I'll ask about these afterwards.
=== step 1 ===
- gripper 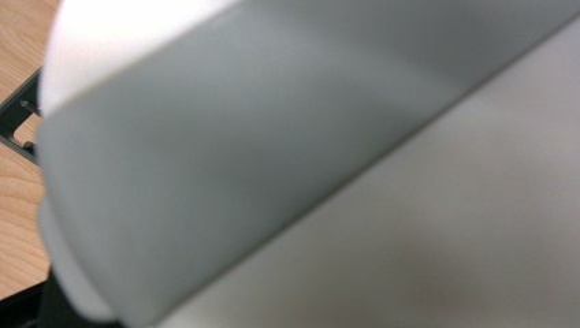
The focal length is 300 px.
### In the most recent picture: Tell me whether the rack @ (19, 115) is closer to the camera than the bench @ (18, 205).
Yes.

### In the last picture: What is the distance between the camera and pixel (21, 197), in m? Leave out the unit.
0.214

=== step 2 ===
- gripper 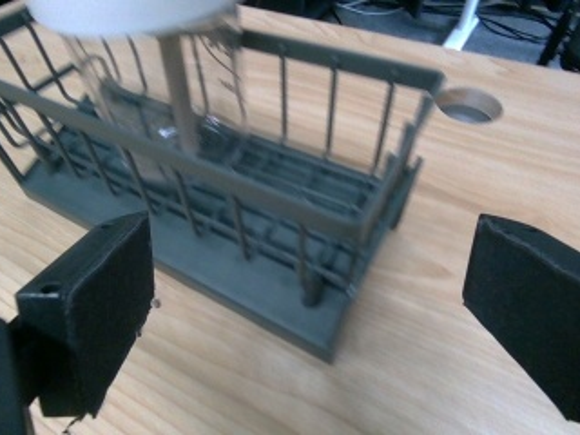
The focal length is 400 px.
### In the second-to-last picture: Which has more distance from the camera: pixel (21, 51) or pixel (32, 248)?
pixel (21, 51)

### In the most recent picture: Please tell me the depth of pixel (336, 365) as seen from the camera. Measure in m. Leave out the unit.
0.190

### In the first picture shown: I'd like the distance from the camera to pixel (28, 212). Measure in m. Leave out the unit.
0.209

